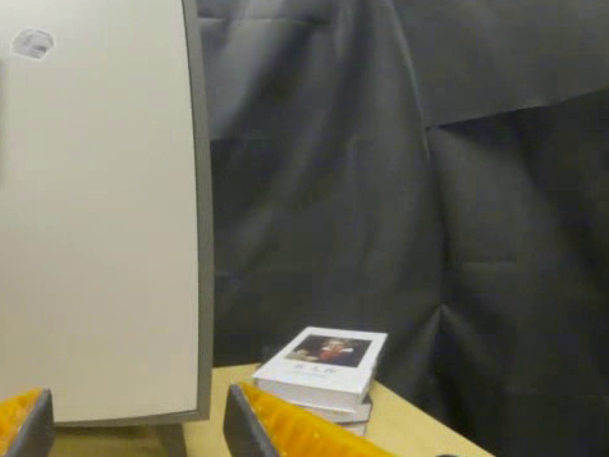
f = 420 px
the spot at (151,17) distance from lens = 14.5 inches
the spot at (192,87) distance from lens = 15.7 inches
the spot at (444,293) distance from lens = 47.3 inches
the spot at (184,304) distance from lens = 16.1 inches
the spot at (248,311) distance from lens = 41.0 inches
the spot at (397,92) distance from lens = 45.2 inches
